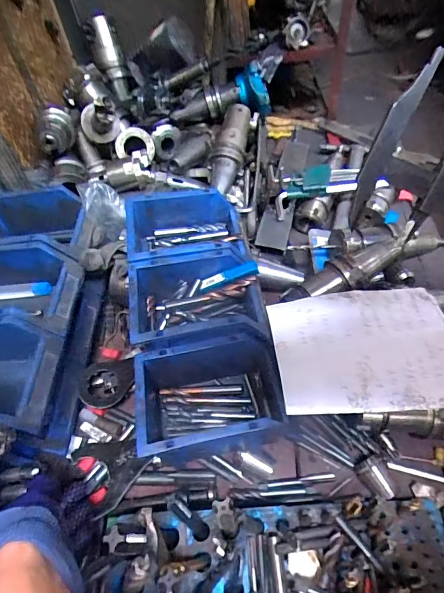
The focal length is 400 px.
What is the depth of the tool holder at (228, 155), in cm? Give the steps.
Edge pixels: (241, 104), (219, 192)
Real size: about 14.6 cm
Size in the image = sqrt((241 - 219)^2 + (192 - 104)^2) = 91 px
Distance = focal length * real size / size in the image = 400 * 14.6 / 91 = 64.2 cm
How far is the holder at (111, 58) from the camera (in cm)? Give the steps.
Edge pixels: (95, 15), (123, 102)
Real size: about 17.7 cm
Size in the image = sqrt((123 - 95)^2 + (102 - 15)^2) = 91 px
Distance = focal length * real size / size in the image = 400 * 17.7 / 91 = 77.8 cm
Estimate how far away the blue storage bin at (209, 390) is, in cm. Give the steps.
Edge pixels: (135, 403), (283, 404)
Real size: about 15.4 cm
Size in the image = sqrt((283 - 135)^2 + (404 - 403)^2) = 148 px
Distance = focal length * real size / size in the image = 400 * 15.4 / 148 = 41.6 cm
